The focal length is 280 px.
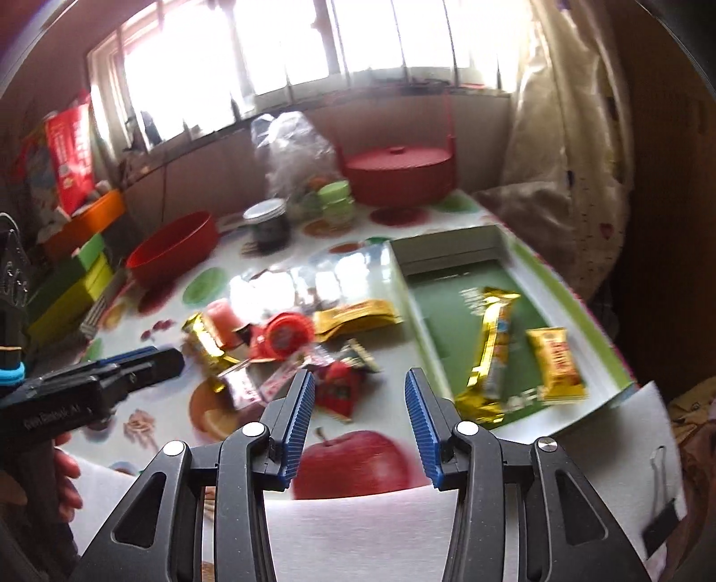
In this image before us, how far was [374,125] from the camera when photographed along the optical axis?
1.795ft

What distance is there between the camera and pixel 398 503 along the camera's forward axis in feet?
0.45

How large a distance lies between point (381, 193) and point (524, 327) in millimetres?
337

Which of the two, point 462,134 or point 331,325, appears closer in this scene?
point 331,325

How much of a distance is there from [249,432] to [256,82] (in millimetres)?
767

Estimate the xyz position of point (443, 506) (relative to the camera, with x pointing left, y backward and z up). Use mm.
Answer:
(-53, -130, -125)

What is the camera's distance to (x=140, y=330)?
0.33 m

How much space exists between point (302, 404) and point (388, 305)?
17.9 cm

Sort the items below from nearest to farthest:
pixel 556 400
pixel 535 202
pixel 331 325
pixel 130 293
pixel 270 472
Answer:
pixel 270 472 → pixel 556 400 → pixel 331 325 → pixel 130 293 → pixel 535 202

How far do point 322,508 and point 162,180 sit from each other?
0.79m

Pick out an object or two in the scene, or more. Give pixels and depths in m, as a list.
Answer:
- lid (398, 157): 0.457 m
- short yellow packet (557, 363): 0.166 m
- dark jar (269, 226): 0.412 m
- flat yellow packet (358, 316): 0.247 m
- small red packet (338, 394): 0.202 m
- red bowl (175, 253): 0.399 m

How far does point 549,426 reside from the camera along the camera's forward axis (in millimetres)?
151

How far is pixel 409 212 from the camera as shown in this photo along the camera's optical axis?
43.9cm

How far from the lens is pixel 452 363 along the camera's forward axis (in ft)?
0.70

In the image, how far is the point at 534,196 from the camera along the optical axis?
1.660 feet

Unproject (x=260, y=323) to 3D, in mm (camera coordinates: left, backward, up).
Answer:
(108, -293, -21)

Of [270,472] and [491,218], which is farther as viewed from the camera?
[491,218]

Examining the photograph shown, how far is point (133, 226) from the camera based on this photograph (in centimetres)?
57.0
